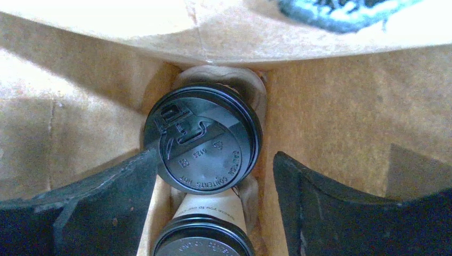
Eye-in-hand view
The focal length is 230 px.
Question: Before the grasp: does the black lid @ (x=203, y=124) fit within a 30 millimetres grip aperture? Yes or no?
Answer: no

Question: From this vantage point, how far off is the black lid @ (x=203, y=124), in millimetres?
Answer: 157 millimetres

